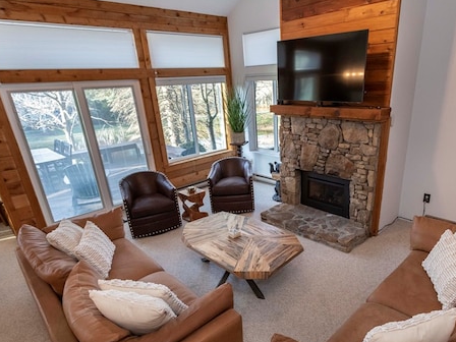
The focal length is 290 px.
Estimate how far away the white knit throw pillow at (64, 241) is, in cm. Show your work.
Edges: (46, 237), (76, 254)
Actual size ≈ 27.2 cm
Apparent size = sqrt((76 - 46)^2 + (254 - 237)^2) = 34 px
Distance from the camera = focal length * actual size / apparent size = 290 * 27.2 / 34 = 232.0 cm
